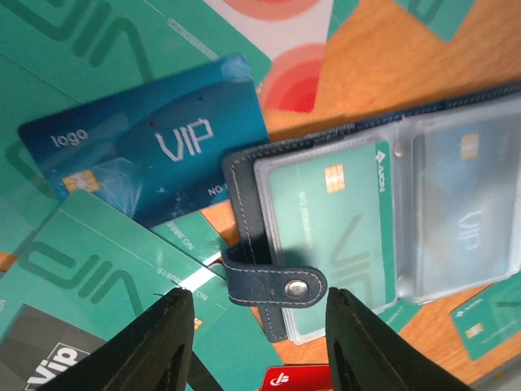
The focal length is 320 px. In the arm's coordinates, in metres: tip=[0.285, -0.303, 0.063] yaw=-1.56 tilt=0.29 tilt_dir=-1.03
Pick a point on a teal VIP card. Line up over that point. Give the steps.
Teal VIP card: at (326, 197)
Going straight down, the gripper lands at: (233, 237)
Offset right in the picture ≈ 0.037 m
Offset up in the picture ≈ 0.020 m
Picture right, in the arm's axes = (cos(yaw), sin(yaw)) = (cos(-1.56), sin(-1.56)) = (0.011, -1.000)
Picture up, in the arm's axes = (-sin(yaw), cos(yaw)) = (1.000, 0.011)
Move = offset right * picture right + offset up * picture up = 0.037 * (0.011, -1.000) + 0.020 * (1.000, 0.011) = (0.020, -0.037) m
Target = tip + move = (0.285, -0.303) + (0.020, -0.037) = (0.305, -0.340) m
Distance to move = sqrt(0.020^2 + (-0.037)^2) = 0.042 m
Lined up already (within 0.02 m)? 0.042 >= 0.02, so no
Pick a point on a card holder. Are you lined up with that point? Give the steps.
Card holder: at (263, 284)
Going straight down, the gripper lands at: (233, 237)
Offset right in the picture ≈ 0.009 m
Offset up in the picture ≈ -0.015 m
Picture right, in the arm's axes = (cos(yaw), sin(yaw)) = (cos(-1.56), sin(-1.56)) = (0.011, -1.000)
Picture up, in the arm's axes = (-sin(yaw), cos(yaw)) = (1.000, 0.011)
Move = offset right * picture right + offset up * picture up = 0.009 * (0.011, -1.000) + (-0.015) * (1.000, 0.011) = (-0.015, -0.009) m
Target = tip + move = (0.285, -0.303) + (-0.015, -0.009) = (0.270, -0.312) m
Distance to move = sqrt((-0.015)^2 + (-0.009)^2) = 0.017 m
Lined up (within 0.02 m)? 0.017 < 0.02, so yes
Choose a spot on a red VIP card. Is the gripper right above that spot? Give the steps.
Red VIP card: at (299, 378)
Going straight down, the gripper lands at: (233, 237)
Offset right in the picture ≈ 0.036 m
Offset up in the picture ≈ -0.094 m
Picture right, in the arm's axes = (cos(yaw), sin(yaw)) = (cos(-1.56), sin(-1.56)) = (0.011, -1.000)
Picture up, in the arm's axes = (-sin(yaw), cos(yaw)) = (1.000, 0.011)
Move = offset right * picture right + offset up * picture up = 0.036 * (0.011, -1.000) + (-0.094) * (1.000, 0.011) = (-0.094, -0.037) m
Target = tip + move = (0.285, -0.303) + (-0.094, -0.037) = (0.191, -0.340) m
Distance to move = sqrt((-0.094)^2 + (-0.037)^2) = 0.101 m
Lined up (within 0.02 m)? 0.101 >= 0.02, so no
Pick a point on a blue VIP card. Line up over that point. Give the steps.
Blue VIP card: at (145, 147)
Going straight down, the gripper lands at: (233, 237)
Offset right in the picture ≈ -0.034 m
Offset up in the picture ≈ 0.041 m
Picture right, in the arm's axes = (cos(yaw), sin(yaw)) = (cos(-1.56), sin(-1.56)) = (0.011, -1.000)
Picture up, in the arm's axes = (-sin(yaw), cos(yaw)) = (1.000, 0.011)
Move = offset right * picture right + offset up * picture up = -0.034 * (0.011, -1.000) + 0.041 * (1.000, 0.011) = (0.041, 0.034) m
Target = tip + move = (0.285, -0.303) + (0.041, 0.034) = (0.326, -0.269) m
Distance to move = sqrt(0.041^2 + 0.034^2) = 0.053 m
Lined up already (within 0.02 m)? 0.053 >= 0.02, so no
